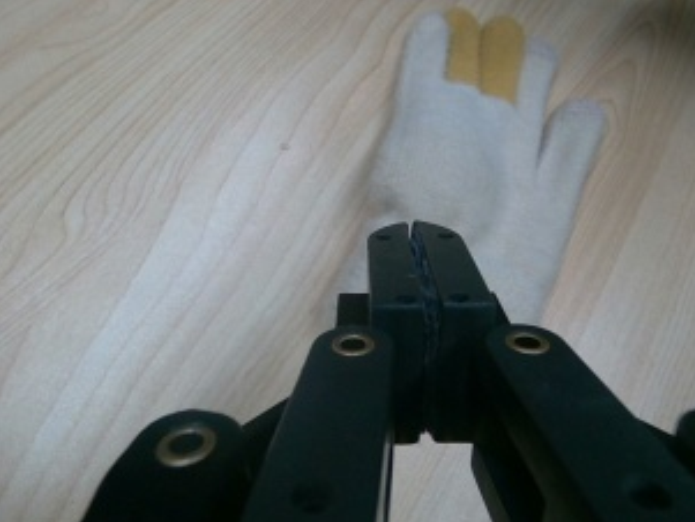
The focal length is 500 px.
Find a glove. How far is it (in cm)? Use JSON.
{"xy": [479, 172], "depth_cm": 20.0}
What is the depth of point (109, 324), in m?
0.183
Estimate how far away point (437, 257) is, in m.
0.105
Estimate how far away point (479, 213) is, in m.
0.199
